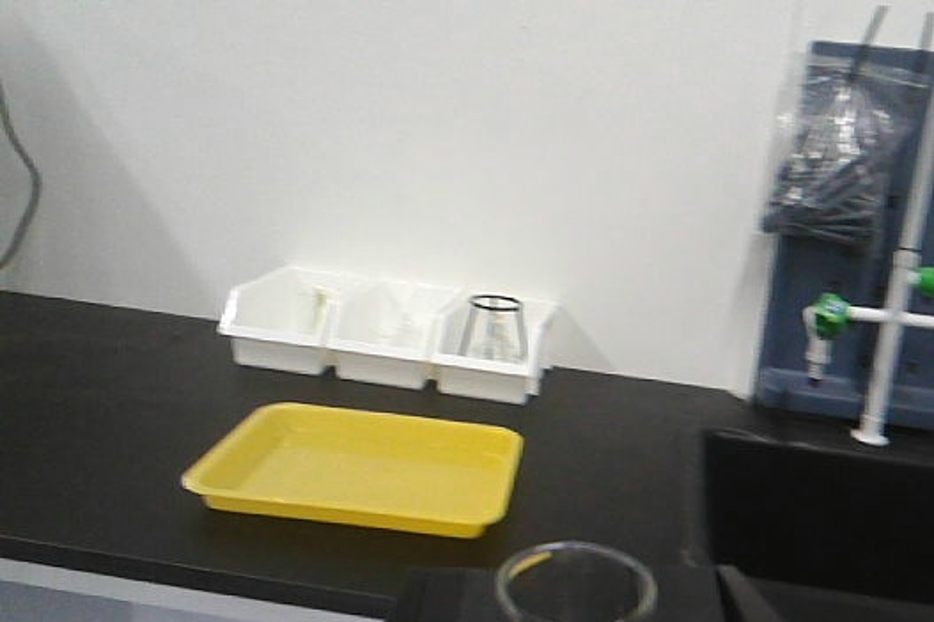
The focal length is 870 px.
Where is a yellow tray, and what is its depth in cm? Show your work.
Pixel: (309, 461)
Endpoints: (209, 450), (510, 485)
Apparent span = √((510 - 209)² + (485 - 450)²) = 303 px
True span ≈ 33.9 cm
Distance from the camera = focal length · true span / apparent span = 870 · 33.9 / 303 = 97.3 cm
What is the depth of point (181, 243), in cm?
151.9
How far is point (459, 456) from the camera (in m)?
1.107
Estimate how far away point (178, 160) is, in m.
1.472
